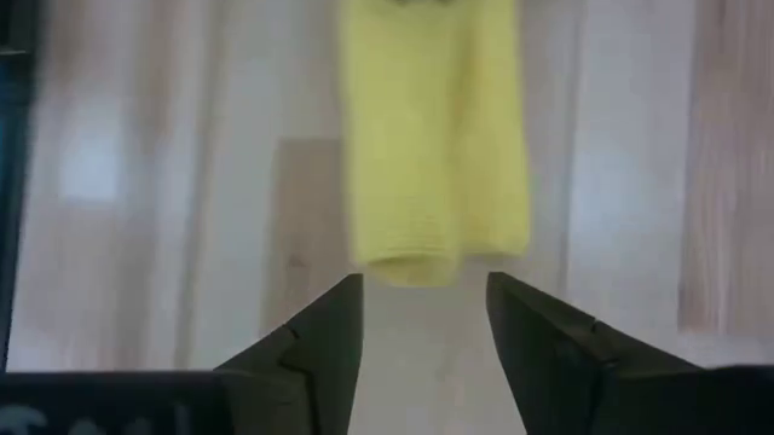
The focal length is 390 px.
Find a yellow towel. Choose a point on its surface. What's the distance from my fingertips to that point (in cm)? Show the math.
Where the fingertips would meet: pixel (424, 286), depth: about 10.9 cm
Yellow towel: pixel (437, 155), depth: about 14.4 cm
Ahead = object depth - fingertip depth = 14.4 - 10.9 = 3.5 cm
Right of the fingertips: about 0.8 cm
Down from the fingertips: about -4.2 cm
Straight-line distance = sqrt(ahead^2 + right^2 + down^2) = sqrt(3.5^2 + 0.8^2 + (-4.2)^2) = 5.5 cm
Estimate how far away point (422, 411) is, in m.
0.166
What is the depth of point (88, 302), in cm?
19.9
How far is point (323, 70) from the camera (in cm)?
18.0
